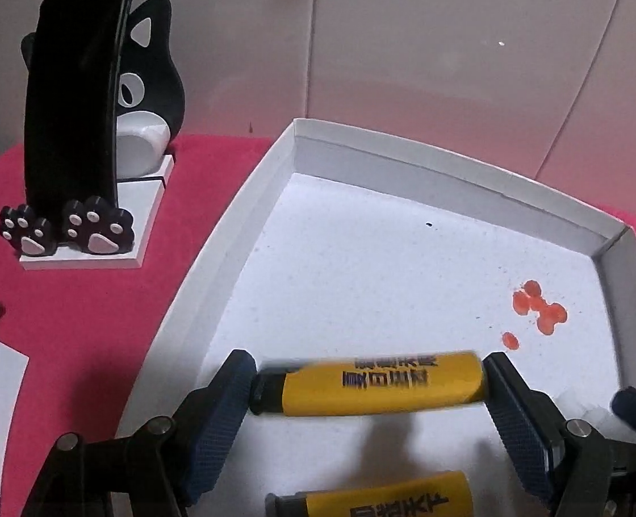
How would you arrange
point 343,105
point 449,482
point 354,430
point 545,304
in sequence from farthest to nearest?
point 343,105 > point 545,304 > point 354,430 > point 449,482

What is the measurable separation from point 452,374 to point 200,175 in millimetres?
202

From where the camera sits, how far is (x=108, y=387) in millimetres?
138

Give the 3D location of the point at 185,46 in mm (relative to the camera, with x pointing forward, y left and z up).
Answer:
(198, 96, 145)

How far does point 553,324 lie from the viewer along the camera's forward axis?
0.168m

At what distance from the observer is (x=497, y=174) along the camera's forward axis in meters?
0.192

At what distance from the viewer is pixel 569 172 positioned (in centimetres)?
23.3

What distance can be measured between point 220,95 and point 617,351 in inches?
12.80

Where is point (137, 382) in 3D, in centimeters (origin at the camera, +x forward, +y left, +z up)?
(10.4, 6.4, -4.1)

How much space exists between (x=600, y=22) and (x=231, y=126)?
279 millimetres

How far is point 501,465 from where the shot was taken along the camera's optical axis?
12.1 cm

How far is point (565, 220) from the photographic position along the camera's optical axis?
19.4 cm

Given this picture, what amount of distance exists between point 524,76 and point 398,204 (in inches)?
5.09

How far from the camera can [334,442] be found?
0.431ft

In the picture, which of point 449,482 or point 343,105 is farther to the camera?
point 343,105

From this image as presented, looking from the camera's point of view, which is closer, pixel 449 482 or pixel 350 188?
pixel 449 482

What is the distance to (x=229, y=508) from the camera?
0.365 feet

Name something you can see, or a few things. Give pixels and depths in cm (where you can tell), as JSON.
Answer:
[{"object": "lighter", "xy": [372, 385], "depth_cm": 10.1}, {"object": "cat-shaped stand", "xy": [150, 68], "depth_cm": 17.4}, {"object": "shallow white cardboard tray", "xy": [451, 165], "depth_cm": 19.7}, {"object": "black phone", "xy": [73, 91]}]
